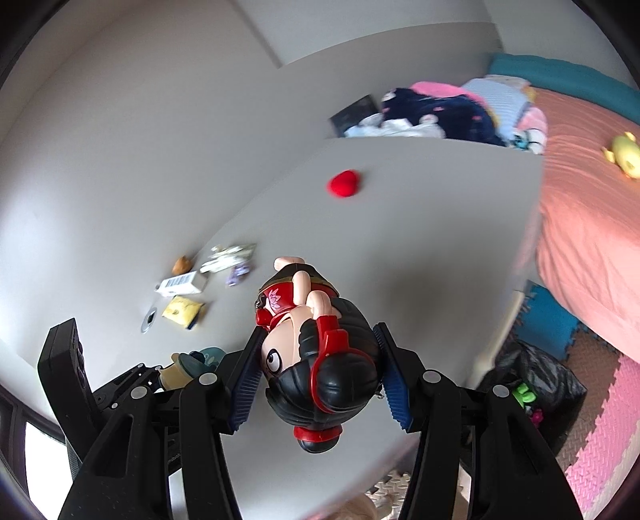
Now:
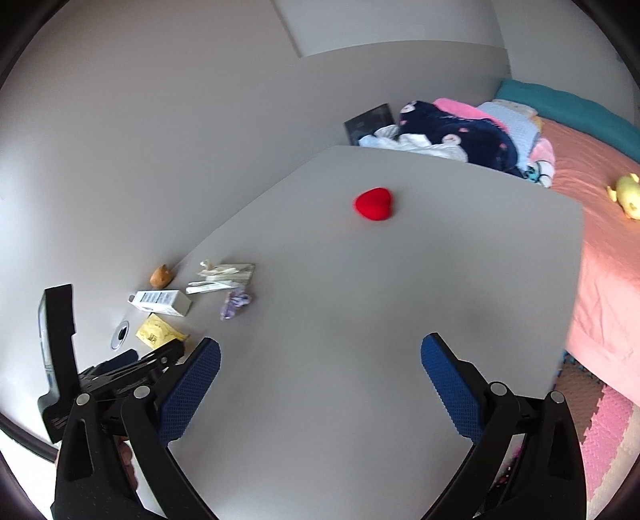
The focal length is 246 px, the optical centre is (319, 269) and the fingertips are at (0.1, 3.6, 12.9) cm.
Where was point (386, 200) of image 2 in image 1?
[353, 179]
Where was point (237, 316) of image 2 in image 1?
[240, 283]
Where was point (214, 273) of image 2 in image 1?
[222, 254]
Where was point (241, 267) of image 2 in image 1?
[244, 246]
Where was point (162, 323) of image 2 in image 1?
[184, 299]
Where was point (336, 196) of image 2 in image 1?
[315, 182]
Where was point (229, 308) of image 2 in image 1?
[233, 276]
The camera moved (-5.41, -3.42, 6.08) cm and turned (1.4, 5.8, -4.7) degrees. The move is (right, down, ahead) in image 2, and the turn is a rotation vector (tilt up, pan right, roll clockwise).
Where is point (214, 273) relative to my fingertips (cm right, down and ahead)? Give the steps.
Same point in image 1: (222, 254)
Lens distortion: too large to triangulate
Estimated depth ≈ 28.3 cm
Right of the camera ≈ -12.9 cm
Down from the camera ≈ 0.5 cm
Offset = (right, down, depth) - fingertips = (-12.9, 0.5, 28.3) - (0.1, 3.6, 12.9) = (-13.0, -3.1, 15.4) cm
Between the fingers? no
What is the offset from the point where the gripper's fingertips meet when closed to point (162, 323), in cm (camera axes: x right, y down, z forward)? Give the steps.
Same point in image 1: (184, 299)
Lens distortion: too large to triangulate
Estimated depth ≈ 27.2 cm
Right of the camera ≈ -20.7 cm
Down from the camera ≈ 7.1 cm
Offset = (right, down, depth) - fingertips = (-20.7, 7.1, 27.2) - (0.1, 3.6, 12.9) = (-20.8, 3.5, 14.3) cm
Between the fingers? no
